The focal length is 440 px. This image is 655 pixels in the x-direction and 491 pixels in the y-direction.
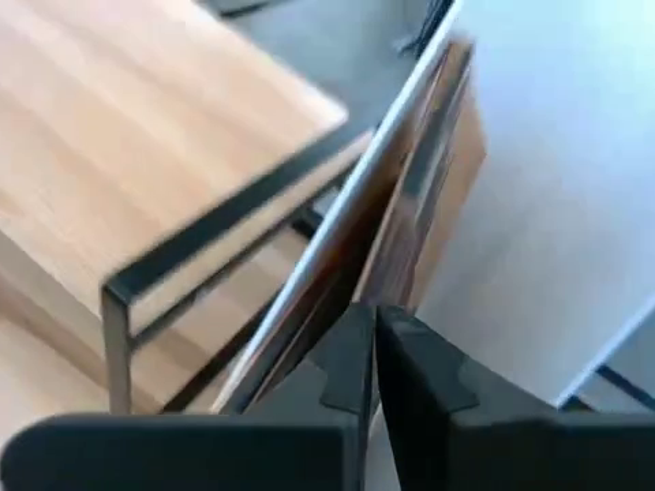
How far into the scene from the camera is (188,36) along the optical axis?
0.276 metres

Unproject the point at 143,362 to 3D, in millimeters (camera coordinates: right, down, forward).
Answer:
(-119, 76, 292)

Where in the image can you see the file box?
(416, 198)

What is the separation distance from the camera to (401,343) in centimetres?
8.1

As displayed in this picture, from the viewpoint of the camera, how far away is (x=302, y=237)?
405 mm

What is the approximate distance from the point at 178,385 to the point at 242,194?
177 mm

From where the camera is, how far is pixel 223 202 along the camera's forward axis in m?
0.160

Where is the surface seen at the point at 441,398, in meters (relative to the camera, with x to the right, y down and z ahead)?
(0.016, 0.022, 0.063)

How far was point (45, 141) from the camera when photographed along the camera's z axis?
18.7 cm

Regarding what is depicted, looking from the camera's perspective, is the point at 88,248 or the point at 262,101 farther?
the point at 262,101

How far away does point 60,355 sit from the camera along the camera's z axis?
27.8cm

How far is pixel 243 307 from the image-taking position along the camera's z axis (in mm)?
341

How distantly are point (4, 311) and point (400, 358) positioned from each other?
0.972ft

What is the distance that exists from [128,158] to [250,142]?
6.0 cm

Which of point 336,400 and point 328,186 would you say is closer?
point 336,400

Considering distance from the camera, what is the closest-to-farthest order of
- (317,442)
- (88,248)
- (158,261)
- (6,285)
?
(317,442), (158,261), (88,248), (6,285)

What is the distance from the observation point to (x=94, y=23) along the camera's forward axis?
0.824 ft

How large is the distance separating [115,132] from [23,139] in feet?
0.115
